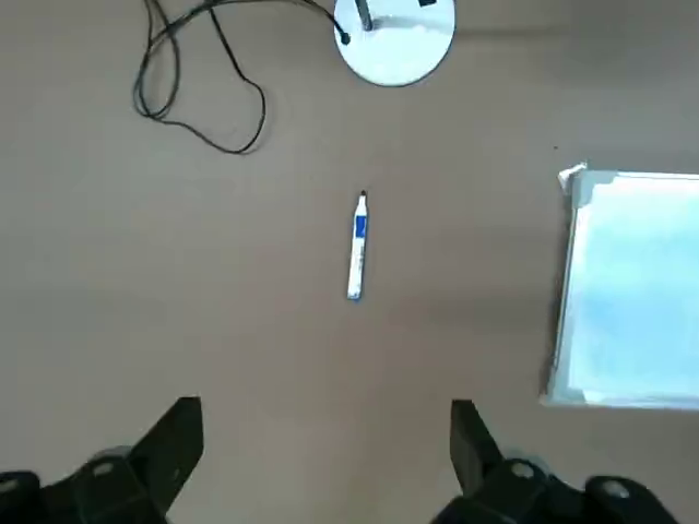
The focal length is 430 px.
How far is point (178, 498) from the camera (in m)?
0.604
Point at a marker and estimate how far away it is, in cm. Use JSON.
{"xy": [360, 213], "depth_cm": 53.0}
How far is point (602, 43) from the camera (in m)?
0.489
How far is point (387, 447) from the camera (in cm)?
57.9
